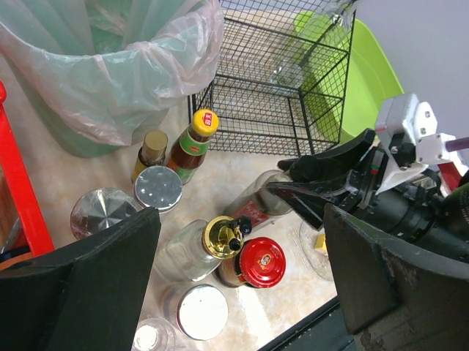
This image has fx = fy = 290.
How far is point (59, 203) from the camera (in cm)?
42.9
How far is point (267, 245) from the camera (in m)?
0.39
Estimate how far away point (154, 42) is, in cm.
27.5
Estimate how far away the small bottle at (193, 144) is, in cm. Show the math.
True size ≈ 4.2 cm
Edges: (180, 135), (205, 153)
Apparent size = √((205 − 180)² + (153 − 135)²) = 31 px
Distance = focal length × true size ÷ apparent size = 290 × 4.2 ÷ 31 = 39.3 cm
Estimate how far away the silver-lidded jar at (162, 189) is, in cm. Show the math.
True size ≈ 5.7 cm
Edges: (135, 180), (181, 196)
Apparent size = √((181 − 135)² + (196 − 180)²) = 49 px
Distance = focal length × true size ÷ apparent size = 290 × 5.7 ÷ 49 = 33.7 cm
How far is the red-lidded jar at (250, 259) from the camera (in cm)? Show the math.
True size ≈ 5.8 cm
Edges: (250, 240), (250, 286)
Apparent size = 286 − 240 = 46 px
Distance = focal length × true size ÷ apparent size = 290 × 5.8 ÷ 46 = 36.6 cm
